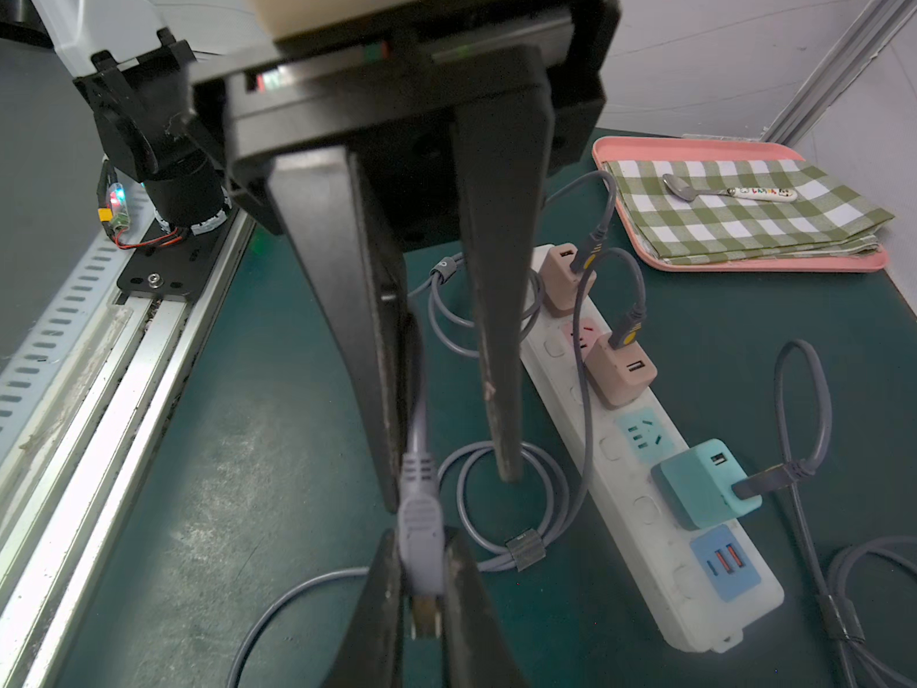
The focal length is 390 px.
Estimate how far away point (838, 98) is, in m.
0.547
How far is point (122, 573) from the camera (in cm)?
24.9
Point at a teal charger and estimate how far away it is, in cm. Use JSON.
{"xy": [694, 476], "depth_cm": 24.7}
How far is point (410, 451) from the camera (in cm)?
9.9
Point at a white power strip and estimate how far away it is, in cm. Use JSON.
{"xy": [705, 595], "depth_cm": 24.7}
